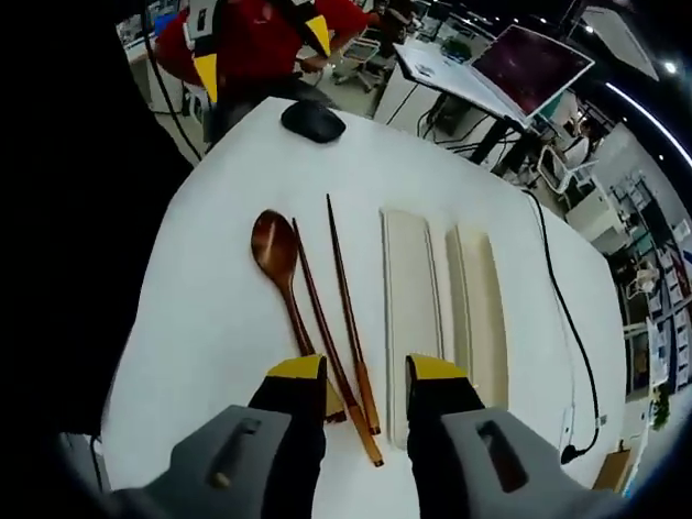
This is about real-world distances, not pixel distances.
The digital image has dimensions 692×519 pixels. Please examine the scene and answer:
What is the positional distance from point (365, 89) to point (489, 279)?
2.823 meters

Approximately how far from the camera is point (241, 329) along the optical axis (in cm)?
16.3

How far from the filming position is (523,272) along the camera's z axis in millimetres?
269

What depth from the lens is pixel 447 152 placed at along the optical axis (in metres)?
0.364

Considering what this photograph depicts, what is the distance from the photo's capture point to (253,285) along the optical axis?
18.2cm

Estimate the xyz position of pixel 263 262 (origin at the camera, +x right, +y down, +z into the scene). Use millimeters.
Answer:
(-67, 2, 182)

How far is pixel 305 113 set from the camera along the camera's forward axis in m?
0.274

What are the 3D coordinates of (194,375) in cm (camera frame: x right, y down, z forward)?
(-11.9, 9.0, 13.5)

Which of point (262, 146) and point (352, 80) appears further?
point (352, 80)

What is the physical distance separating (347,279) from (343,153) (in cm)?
17.9

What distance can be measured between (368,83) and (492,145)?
7.997 ft

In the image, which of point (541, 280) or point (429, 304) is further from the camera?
point (541, 280)

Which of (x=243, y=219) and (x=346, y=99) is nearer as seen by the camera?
(x=243, y=219)

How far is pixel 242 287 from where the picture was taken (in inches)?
7.05

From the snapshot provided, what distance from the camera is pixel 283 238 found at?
19.0cm

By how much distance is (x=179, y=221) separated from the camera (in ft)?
0.623

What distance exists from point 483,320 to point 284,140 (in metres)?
0.327

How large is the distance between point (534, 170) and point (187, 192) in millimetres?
2482

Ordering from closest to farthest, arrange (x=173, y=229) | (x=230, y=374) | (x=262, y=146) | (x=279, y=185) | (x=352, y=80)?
(x=230, y=374) < (x=173, y=229) < (x=279, y=185) < (x=262, y=146) < (x=352, y=80)

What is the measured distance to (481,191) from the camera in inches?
13.06

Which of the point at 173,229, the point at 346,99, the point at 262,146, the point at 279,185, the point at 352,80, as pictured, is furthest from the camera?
the point at 352,80

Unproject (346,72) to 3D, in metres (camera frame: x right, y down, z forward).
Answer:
(-0.042, -2.204, 2.086)

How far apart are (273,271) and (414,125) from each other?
2034 mm
